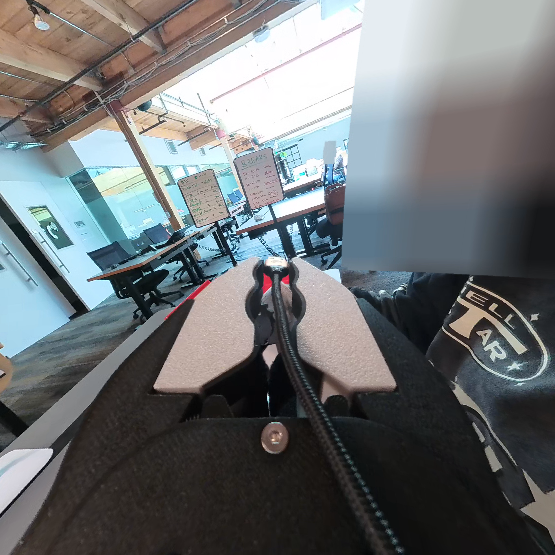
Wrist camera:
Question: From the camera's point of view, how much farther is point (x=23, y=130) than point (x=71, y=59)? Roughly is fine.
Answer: around 3 ft

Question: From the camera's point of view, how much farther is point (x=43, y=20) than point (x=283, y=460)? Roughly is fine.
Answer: around 8 ft

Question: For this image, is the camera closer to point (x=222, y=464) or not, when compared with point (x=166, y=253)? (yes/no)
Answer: yes

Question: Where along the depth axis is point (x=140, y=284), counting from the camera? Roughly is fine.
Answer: around 9 ft

